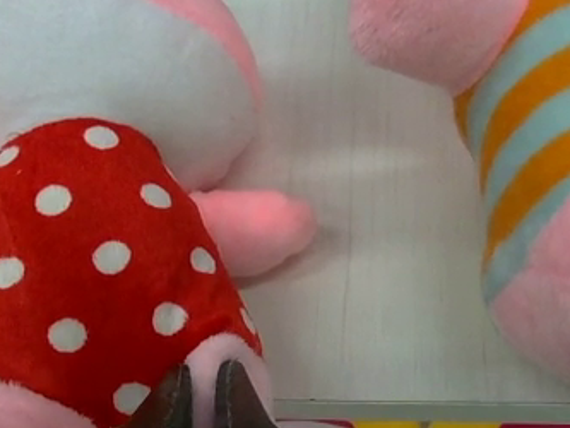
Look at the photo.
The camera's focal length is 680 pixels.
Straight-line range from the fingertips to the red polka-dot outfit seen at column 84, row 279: 3.4 cm.
